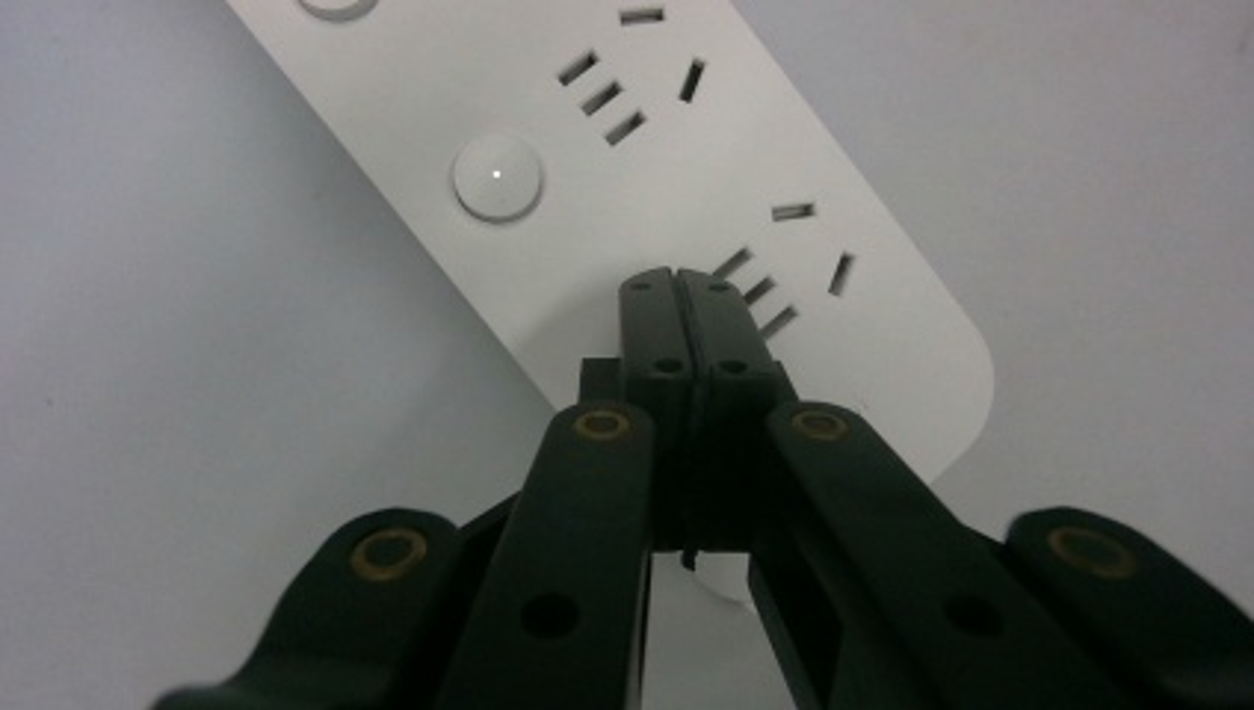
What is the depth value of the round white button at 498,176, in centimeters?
10.5 centimeters.
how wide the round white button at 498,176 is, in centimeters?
1.4 centimeters.
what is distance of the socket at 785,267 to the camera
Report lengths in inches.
4.4 inches.
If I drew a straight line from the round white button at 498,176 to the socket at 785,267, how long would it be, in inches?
2.0 inches.
